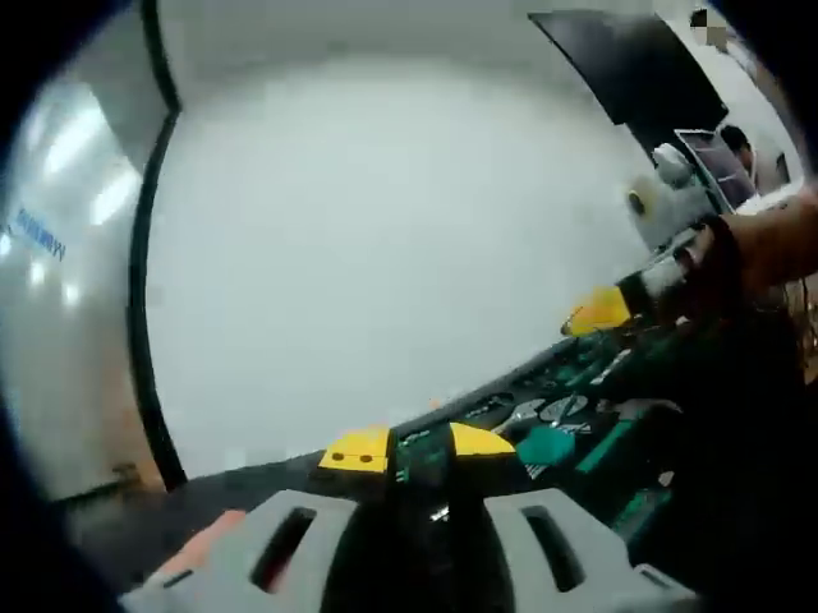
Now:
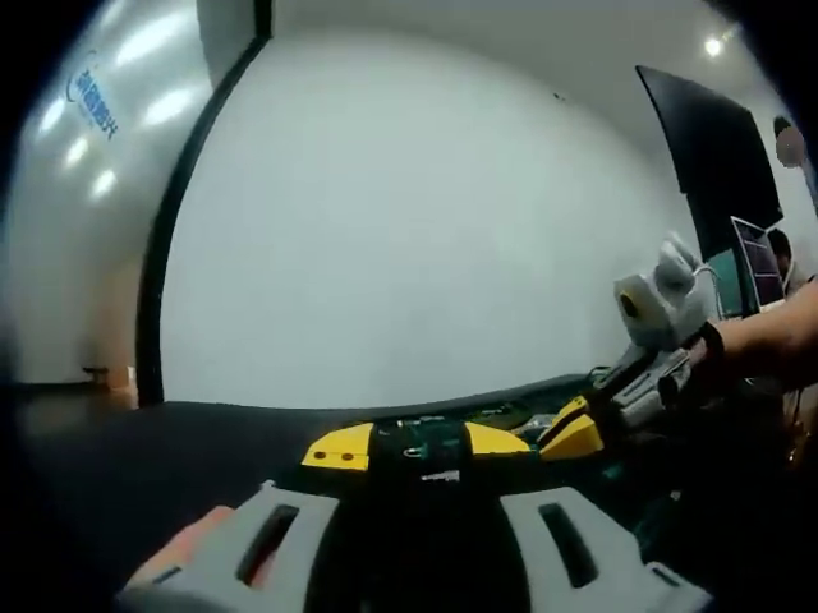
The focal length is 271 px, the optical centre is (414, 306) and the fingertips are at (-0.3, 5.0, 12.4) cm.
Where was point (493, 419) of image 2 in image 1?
[479, 418]
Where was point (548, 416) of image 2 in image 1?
[533, 404]
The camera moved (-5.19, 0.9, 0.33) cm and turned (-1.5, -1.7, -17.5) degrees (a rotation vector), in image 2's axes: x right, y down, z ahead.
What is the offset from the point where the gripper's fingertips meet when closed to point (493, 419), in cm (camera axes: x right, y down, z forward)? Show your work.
In image 1: (479, 418)
Lens distortion: too large to triangulate
Depth by eye ≈ 31.9 cm
Right of the camera ≈ 10.3 cm
Down from the camera ≈ 14.7 cm
Offset = (right, down, depth) − fingertips = (10.3, 14.7, 31.9) − (-0.3, 5.0, 12.4) = (10.6, 9.7, 19.5) cm
Would closing now pinch that exact spot? no
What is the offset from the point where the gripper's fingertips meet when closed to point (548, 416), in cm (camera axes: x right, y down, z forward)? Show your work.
In image 1: (533, 404)
Lens distortion: too large to triangulate
Depth by eye ≈ 29.1 cm
Right of the camera ≈ 17.0 cm
Down from the camera ≈ 14.0 cm
Offset = (right, down, depth) − fingertips = (17.0, 14.0, 29.1) − (-0.3, 5.0, 12.4) = (17.3, 9.0, 16.7) cm
Would closing now pinch that exact spot? no
